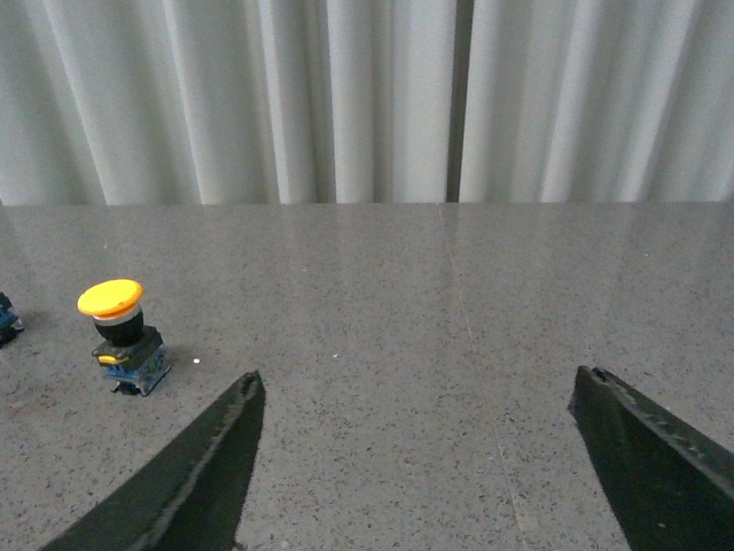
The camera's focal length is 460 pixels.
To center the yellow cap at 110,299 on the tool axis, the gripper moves 6.8 in to the left and 3.4 in down.
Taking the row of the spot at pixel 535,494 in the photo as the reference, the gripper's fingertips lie above it.
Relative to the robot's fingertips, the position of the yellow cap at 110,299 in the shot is higher.
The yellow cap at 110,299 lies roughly 10.2 in from the fingertips.
